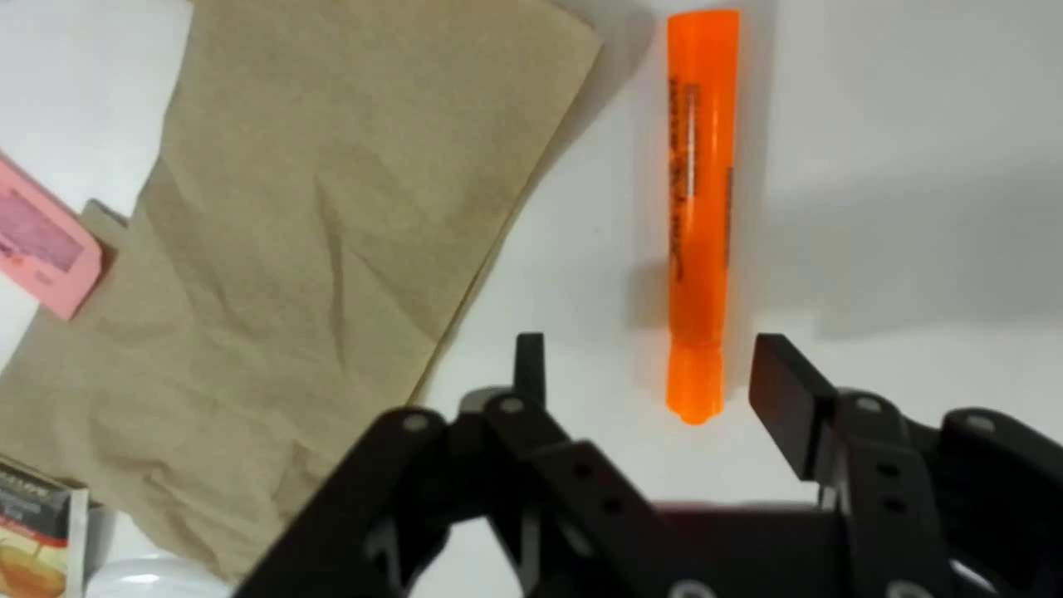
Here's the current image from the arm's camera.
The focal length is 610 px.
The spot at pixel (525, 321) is 0 cm above the tabletop.
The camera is 18 cm above the tabletop.
